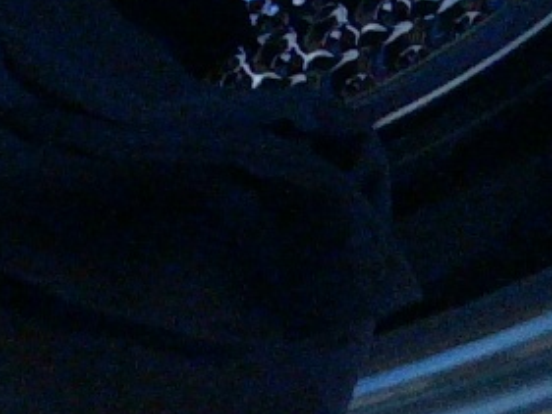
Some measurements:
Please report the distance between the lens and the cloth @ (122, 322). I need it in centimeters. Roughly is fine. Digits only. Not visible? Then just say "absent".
22
